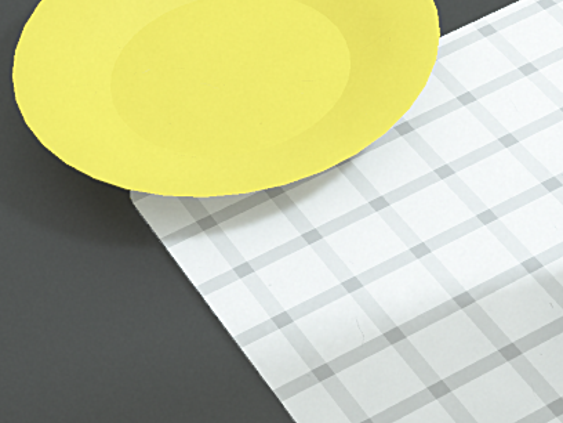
From the camera's viewpoint, the farther of pixel x=548, y=368 and the plate @ x=225, y=54 is the plate @ x=225, y=54.
From the camera's viewpoint, the farther of pixel x=72, y=58 and pixel x=151, y=422 is pixel x=72, y=58.
From the camera's viewpoint, the farther of pixel x=478, y=336 and pixel x=244, y=78 is pixel x=244, y=78.
The depth of pixel x=329, y=145 is 88 cm.
The distance from the plate @ x=225, y=54 to pixel x=151, y=422 is 23 cm.
